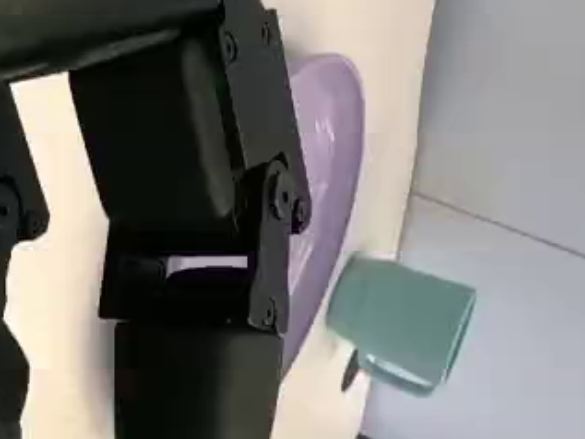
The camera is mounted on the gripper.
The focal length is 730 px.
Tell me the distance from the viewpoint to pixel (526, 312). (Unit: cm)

69.0

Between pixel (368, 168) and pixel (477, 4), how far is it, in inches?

6.0

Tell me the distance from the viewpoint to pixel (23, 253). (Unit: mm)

215

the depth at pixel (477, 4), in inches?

21.9

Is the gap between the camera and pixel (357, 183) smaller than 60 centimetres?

Yes.

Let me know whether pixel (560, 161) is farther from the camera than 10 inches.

Yes.

